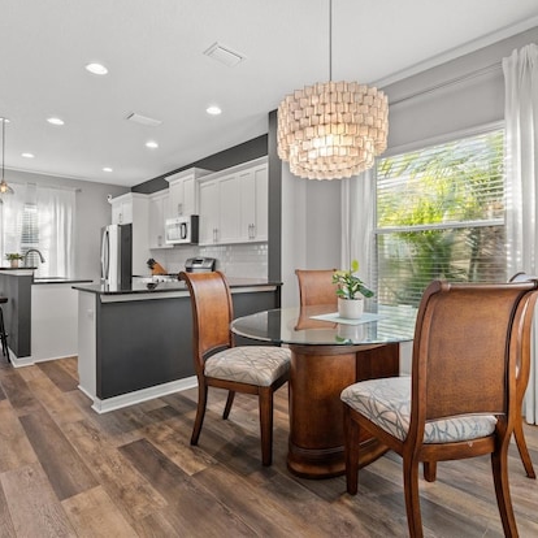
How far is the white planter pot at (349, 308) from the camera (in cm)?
209.6
